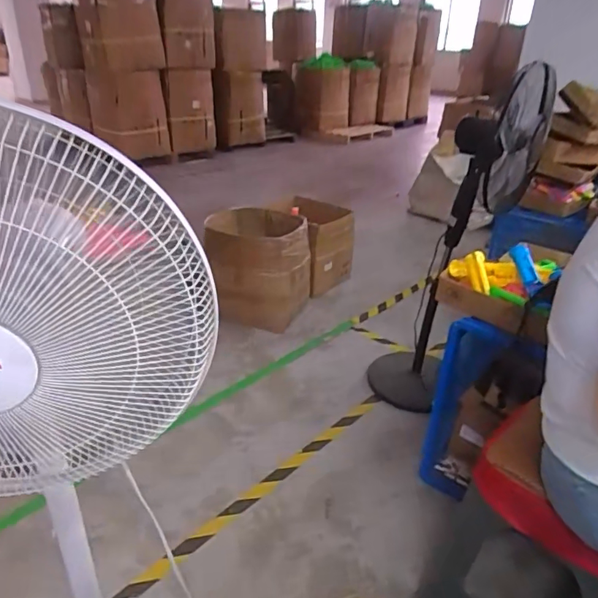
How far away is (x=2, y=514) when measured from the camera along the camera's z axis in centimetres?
126.7

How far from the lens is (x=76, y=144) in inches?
16.05

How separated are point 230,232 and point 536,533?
1.522m

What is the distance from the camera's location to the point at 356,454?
1.577 m

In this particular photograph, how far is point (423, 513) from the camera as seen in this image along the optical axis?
4.326 feet

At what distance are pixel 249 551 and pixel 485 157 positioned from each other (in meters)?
1.329

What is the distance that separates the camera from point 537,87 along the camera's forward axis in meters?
1.419

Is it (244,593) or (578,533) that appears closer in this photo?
(578,533)

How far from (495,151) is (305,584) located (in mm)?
1314

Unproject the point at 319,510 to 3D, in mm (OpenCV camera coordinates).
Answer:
(57, 581, 1346)

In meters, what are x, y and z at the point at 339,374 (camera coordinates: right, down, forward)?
(0.162, 0.301, 1.942)

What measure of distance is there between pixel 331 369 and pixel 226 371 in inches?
16.62

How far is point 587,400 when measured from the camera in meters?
0.650

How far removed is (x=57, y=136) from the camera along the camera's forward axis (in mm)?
401

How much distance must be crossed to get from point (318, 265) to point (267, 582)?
1573 millimetres

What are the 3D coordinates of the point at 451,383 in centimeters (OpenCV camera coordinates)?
(44.3, 24.5, 142.4)

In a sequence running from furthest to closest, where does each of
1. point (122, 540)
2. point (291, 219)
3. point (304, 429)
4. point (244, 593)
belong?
1. point (291, 219)
2. point (304, 429)
3. point (122, 540)
4. point (244, 593)

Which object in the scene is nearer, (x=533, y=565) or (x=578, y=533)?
(x=578, y=533)

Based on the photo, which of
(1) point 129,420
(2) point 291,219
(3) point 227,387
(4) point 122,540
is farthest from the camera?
(2) point 291,219

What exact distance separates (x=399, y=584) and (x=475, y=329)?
64.4 cm

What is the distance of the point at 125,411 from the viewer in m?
0.483

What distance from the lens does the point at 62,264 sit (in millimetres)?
395

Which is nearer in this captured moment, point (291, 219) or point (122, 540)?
point (122, 540)
